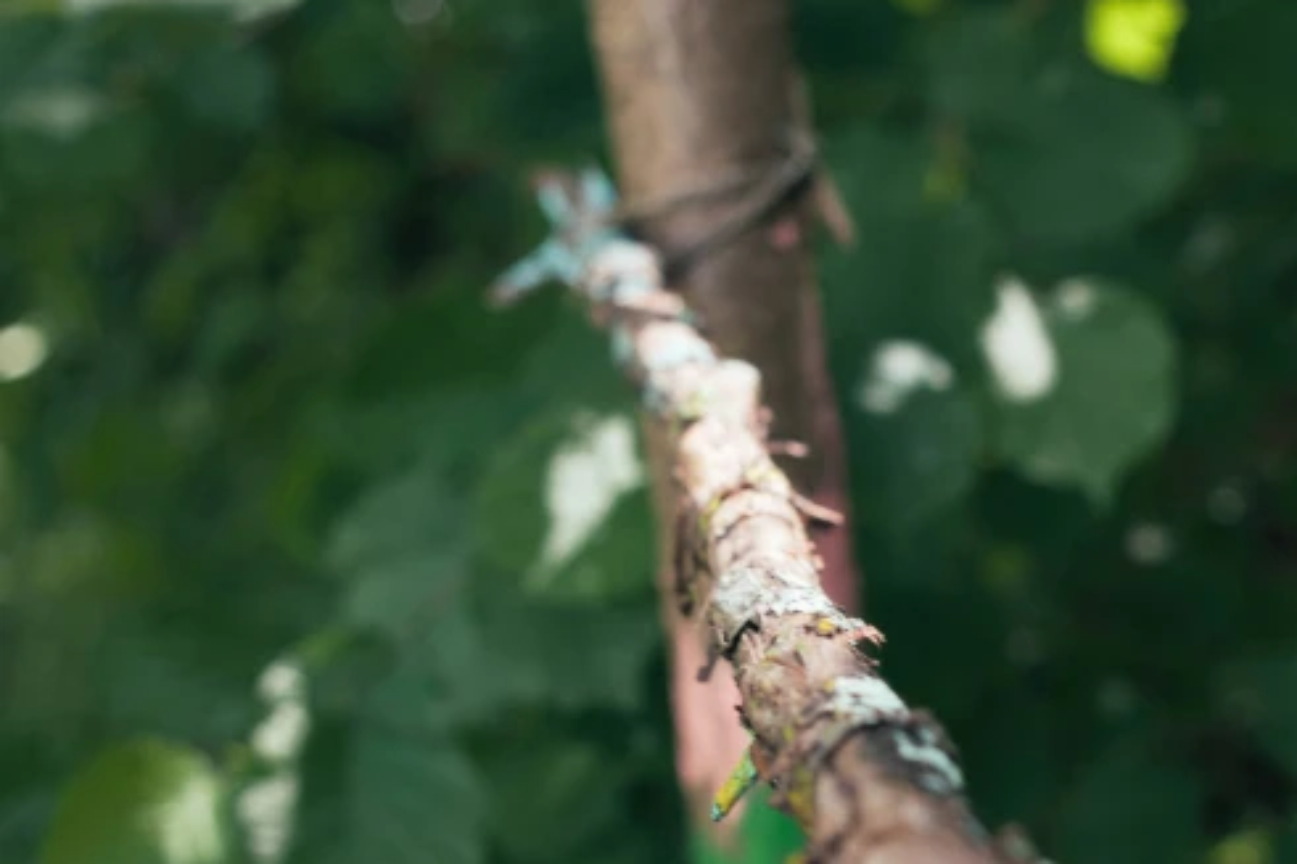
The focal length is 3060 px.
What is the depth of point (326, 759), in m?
0.82
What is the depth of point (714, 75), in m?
0.72
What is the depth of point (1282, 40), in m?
0.93
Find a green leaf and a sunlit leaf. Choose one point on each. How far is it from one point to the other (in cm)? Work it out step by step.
Green leaf: at (1057, 133), depth ≈ 86.7 cm
Sunlit leaf: at (133, 846), depth ≈ 81.5 cm
Difference across the image ≈ 32.1 cm
Depth difference = 86.7 - 81.5 = 5.2 cm
Straight-line distance = √(difference across the image² + depth difference²) = √(32.1² + 5.2²) = 32.5 cm
